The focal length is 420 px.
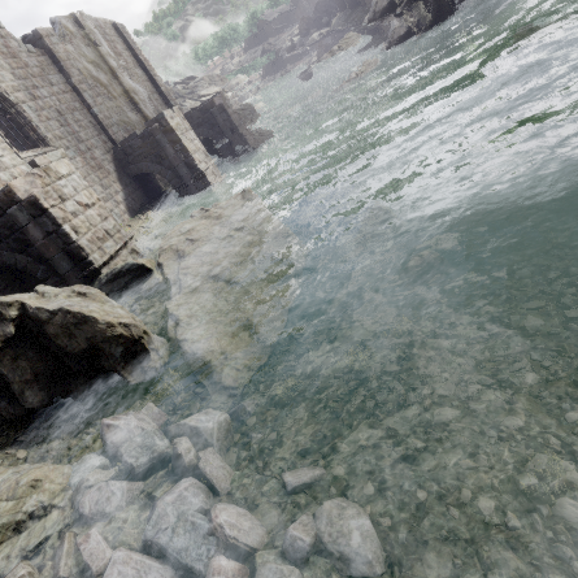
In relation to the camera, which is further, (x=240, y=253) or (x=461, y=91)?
(x=461, y=91)

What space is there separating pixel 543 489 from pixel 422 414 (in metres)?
1.31

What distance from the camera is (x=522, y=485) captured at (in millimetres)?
3504

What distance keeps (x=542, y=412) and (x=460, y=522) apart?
136cm

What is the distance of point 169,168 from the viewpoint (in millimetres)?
19625

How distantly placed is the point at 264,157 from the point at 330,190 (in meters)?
7.74

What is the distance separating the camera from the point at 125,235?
500 inches

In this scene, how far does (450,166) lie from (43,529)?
10097 mm

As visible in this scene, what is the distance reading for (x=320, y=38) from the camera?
5899cm

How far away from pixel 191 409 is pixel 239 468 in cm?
145

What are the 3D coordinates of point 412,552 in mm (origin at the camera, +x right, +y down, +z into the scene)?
(1011, 2164, 3470)

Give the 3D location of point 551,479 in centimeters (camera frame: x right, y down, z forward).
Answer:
(213, 155, 344)

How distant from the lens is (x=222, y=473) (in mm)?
4754

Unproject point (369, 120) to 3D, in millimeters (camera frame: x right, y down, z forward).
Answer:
(3490, -7378, 18066)

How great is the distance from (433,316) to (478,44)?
18.7m

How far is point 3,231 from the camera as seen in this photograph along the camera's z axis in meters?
10.9

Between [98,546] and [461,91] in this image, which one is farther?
[461,91]

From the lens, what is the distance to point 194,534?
3836mm

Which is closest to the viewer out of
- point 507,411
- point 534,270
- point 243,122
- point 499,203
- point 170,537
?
point 170,537

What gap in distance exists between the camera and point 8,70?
15533 millimetres

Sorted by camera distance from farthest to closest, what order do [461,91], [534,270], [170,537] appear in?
[461,91]
[534,270]
[170,537]

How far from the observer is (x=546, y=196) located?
7128 millimetres

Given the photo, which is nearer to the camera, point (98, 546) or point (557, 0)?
point (98, 546)
